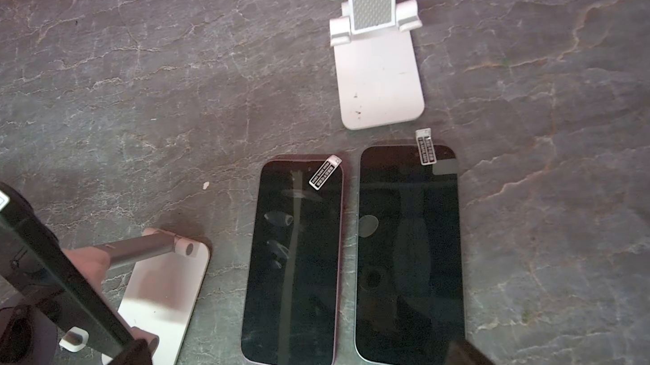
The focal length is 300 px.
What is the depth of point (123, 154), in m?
0.312
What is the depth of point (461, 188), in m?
0.228
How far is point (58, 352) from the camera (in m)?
0.266
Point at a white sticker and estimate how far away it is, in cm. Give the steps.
Position in the image: (333, 161)
Opposite edges: (313, 186), (337, 156)
Apparent span = √((337 - 313)² + (186 - 156)²) = 38 px
Physical span ≈ 3.0 cm
Depth = focal length · physical span / apparent span = 300 · 3.0 / 38 = 23.7 cm
